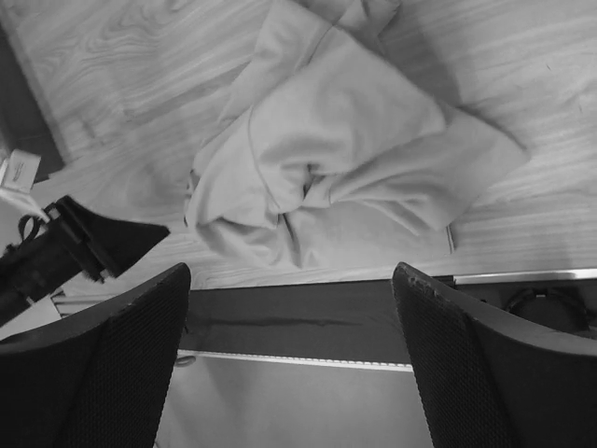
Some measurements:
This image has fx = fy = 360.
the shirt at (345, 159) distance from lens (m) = 0.337
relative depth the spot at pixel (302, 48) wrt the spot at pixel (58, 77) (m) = -0.192
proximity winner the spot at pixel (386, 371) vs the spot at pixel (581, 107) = spot at pixel (581, 107)
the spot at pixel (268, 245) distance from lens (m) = 0.432
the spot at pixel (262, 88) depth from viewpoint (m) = 0.371
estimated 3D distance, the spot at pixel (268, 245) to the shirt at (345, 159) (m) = 0.151
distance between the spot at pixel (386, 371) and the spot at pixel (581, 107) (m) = 0.354
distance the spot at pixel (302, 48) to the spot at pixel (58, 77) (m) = 0.408
